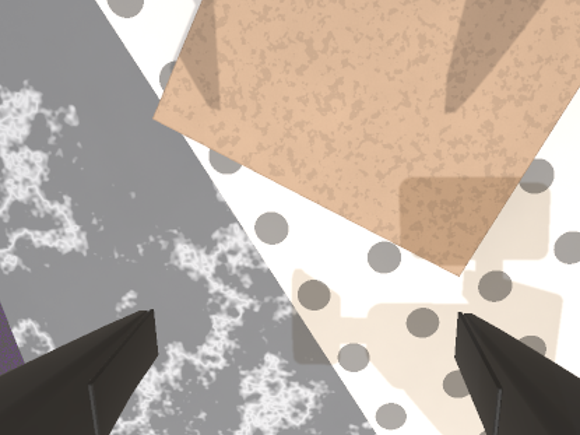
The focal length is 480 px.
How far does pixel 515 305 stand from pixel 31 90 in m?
0.313

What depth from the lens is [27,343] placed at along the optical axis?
0.333m

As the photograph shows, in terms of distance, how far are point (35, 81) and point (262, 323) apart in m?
0.193

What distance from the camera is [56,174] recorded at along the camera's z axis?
0.301m

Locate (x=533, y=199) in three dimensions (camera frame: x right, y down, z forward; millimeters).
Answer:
(142, -11, 271)

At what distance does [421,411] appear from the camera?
0.314 metres

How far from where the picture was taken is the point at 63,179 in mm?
301

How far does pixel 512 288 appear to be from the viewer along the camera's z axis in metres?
0.286

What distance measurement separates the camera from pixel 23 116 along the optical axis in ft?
0.965

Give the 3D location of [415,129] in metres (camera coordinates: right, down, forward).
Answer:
(0.062, -0.043, 0.231)

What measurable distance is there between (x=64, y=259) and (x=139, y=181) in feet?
0.235

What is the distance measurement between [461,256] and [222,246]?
0.142 m

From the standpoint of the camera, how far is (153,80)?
0.280 metres

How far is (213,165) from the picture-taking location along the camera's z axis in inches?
11.34
